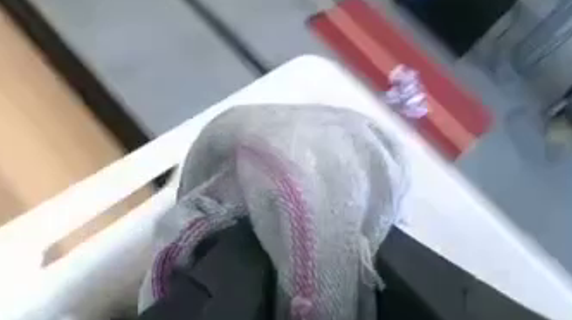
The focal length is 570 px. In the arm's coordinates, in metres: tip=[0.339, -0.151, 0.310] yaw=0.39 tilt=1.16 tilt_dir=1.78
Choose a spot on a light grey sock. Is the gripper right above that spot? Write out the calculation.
Light grey sock: pixel (290, 202)
Going straight down, the gripper lands at: (316, 234)
Gap right in the picture ≈ -0.016 m
Gap up in the picture ≈ -0.012 m (measured parallel to the ground, though from here the point appears above the landing spot)
Picture right, in the arm's axes = (cos(yaw), sin(yaw)) = (cos(0.39), sin(0.39)) = (0.925, 0.380)
Picture up, in the arm's axes = (-sin(yaw), cos(yaw)) = (-0.380, 0.925)
Move = gap right × picture right + gap up × picture up = -0.016 × (0.925, 0.380) + (-0.012) × (-0.380, 0.925) = (-0.010, -0.017) m
Goal = tip + move = (0.339, -0.151) + (-0.010, -0.017) = (0.329, -0.168) m
Length of the move = √((-0.010)² + (-0.017)²) = 0.01972 m
Lined up (within 0.02 m)? 0.01972 < 0.02, so yes
